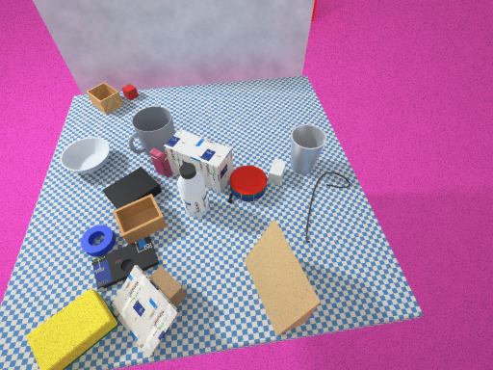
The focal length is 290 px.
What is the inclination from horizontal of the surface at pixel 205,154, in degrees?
0°.

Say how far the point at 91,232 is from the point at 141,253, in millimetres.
115 mm.

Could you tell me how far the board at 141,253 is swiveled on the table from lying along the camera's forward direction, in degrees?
63°.

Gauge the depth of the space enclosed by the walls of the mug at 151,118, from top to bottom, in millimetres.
81 mm.

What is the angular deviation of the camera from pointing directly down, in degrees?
37°.

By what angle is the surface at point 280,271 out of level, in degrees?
65°.

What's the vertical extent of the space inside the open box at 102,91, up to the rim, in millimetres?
42 mm.

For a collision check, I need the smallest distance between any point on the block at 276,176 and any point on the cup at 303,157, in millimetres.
15 mm.

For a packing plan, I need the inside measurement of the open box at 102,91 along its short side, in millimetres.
54 mm.

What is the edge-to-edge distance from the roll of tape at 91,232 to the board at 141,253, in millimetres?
7 mm.

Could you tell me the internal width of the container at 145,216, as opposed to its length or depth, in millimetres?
56 mm.

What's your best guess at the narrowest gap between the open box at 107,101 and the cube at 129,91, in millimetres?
25 mm.

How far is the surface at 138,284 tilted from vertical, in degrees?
51°.

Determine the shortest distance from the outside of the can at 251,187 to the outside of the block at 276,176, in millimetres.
7 mm.

